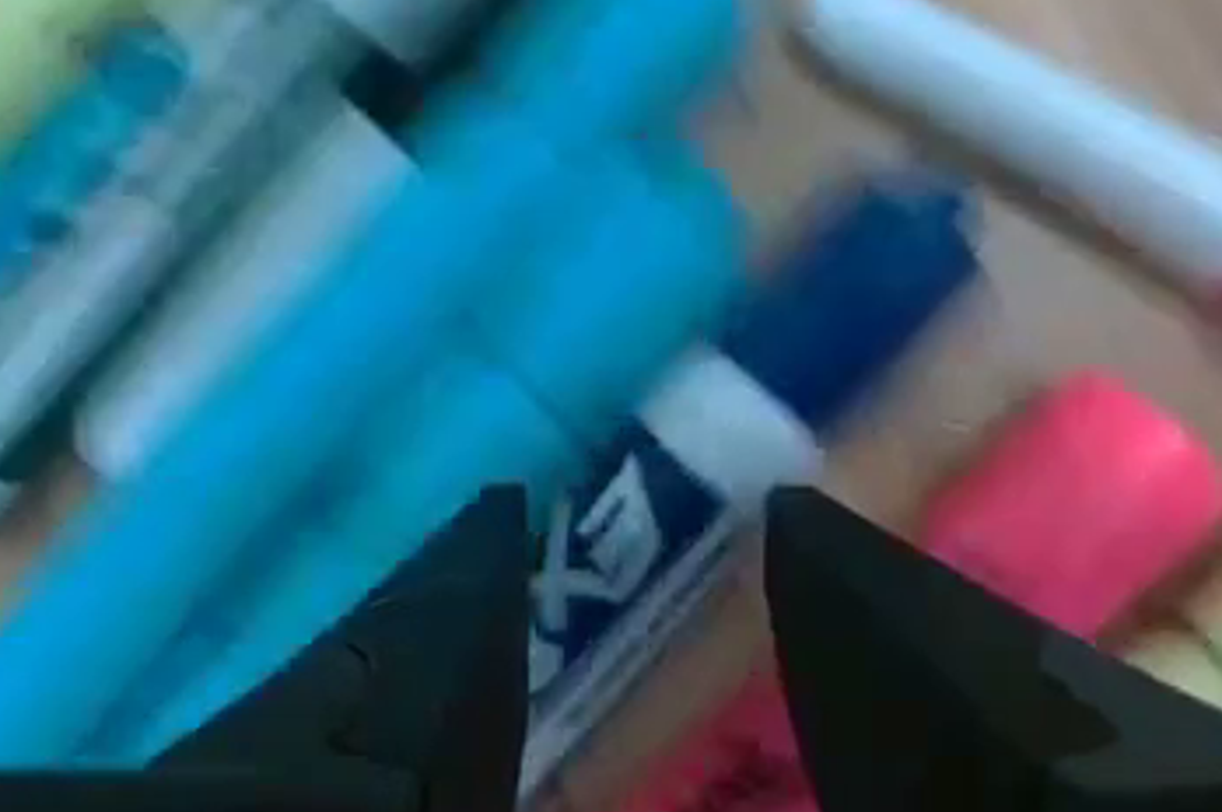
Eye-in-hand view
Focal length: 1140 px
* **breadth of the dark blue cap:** 1.5 centimeters.
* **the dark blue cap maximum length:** 2.9 centimeters.
